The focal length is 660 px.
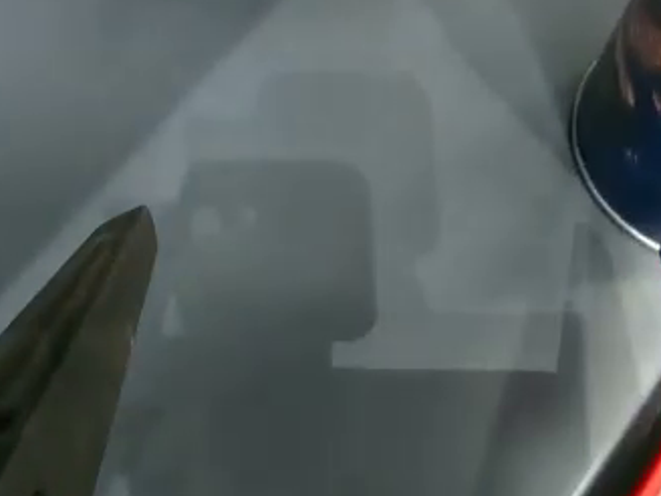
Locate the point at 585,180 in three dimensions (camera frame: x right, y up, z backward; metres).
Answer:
(0.064, 0.017, -0.162)

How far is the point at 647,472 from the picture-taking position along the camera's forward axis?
142 millimetres

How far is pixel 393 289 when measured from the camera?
0.159 metres

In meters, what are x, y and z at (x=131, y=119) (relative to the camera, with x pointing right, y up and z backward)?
(-0.054, 0.035, -0.181)

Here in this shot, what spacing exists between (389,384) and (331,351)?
16 mm

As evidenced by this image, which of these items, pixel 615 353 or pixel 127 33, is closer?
pixel 615 353

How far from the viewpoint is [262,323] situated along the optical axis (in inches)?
6.28

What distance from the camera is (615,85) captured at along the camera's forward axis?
0.138 m

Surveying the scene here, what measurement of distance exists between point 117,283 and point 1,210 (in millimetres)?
88

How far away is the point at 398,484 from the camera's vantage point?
14.5 cm

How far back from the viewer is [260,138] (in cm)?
17.5

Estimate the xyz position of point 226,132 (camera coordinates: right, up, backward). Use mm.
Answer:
(-28, 31, -177)

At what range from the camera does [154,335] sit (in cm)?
16.1

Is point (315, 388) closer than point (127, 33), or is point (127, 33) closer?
point (315, 388)

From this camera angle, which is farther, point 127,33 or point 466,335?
point 127,33

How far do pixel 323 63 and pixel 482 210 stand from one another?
60mm

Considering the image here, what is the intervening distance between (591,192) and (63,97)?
0.143 m

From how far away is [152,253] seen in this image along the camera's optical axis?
4.86 inches

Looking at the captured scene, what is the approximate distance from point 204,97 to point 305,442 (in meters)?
0.095

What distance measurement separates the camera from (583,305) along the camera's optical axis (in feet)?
0.501

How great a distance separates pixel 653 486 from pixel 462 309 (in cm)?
5.7
